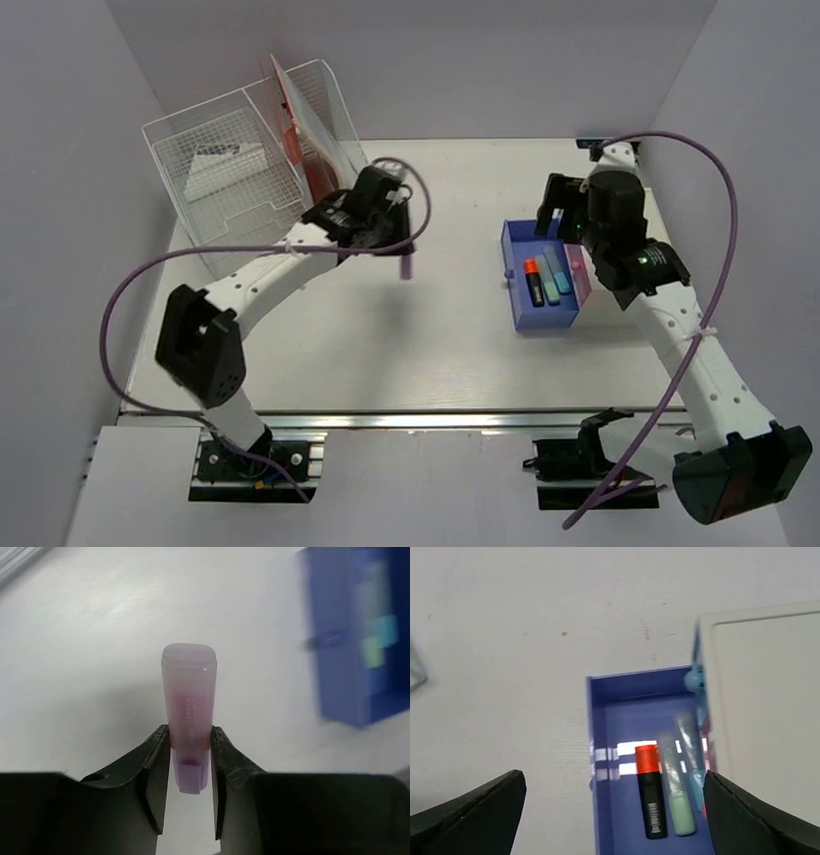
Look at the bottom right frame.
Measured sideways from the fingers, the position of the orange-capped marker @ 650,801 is 3.1 cm to the right.
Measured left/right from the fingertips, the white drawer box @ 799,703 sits 13.0 cm to the right.
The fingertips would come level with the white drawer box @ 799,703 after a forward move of 9.5 cm.
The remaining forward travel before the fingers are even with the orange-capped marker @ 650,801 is 10.6 cm.
